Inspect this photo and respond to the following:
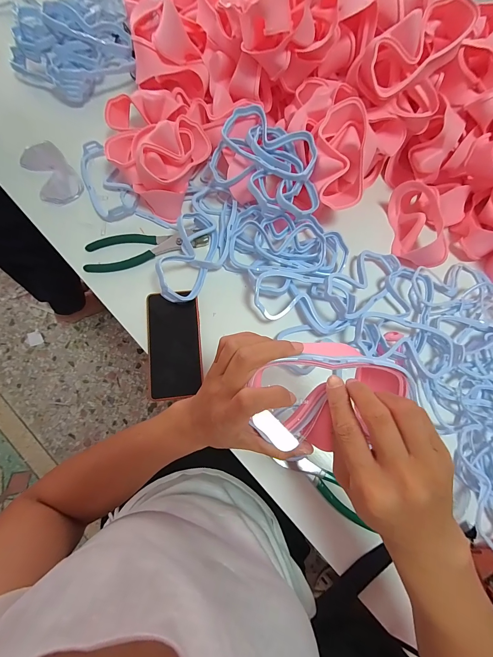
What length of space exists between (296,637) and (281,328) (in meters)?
0.335

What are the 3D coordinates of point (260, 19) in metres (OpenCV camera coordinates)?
(0.018, -0.415, 0.389)

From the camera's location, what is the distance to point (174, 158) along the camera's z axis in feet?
1.534

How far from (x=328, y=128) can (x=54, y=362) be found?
1284 mm

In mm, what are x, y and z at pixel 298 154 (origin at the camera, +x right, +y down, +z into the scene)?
(83, -277, 461)

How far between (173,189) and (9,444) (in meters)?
1.221

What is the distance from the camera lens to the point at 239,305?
0.475 m

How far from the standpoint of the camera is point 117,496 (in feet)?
0.975

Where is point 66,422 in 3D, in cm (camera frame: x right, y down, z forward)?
(-70.7, 36.8, 113.8)

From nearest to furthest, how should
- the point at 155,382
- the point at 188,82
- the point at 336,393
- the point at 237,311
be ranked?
the point at 336,393
the point at 155,382
the point at 237,311
the point at 188,82

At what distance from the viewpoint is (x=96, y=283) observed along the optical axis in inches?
18.41

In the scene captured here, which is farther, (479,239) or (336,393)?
(479,239)

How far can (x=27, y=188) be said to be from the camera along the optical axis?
503 millimetres

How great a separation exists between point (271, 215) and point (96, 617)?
466mm

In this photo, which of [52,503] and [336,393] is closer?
[336,393]

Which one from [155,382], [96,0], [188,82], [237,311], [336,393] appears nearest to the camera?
[336,393]

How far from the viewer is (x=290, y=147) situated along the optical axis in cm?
46.5

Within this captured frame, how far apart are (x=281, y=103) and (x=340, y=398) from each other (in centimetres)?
56.2

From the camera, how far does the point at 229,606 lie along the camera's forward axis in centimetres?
22.1

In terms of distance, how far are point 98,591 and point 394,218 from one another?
623mm

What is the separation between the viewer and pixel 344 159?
1.470 feet

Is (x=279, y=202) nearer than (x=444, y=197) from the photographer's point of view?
Yes

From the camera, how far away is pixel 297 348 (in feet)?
0.761
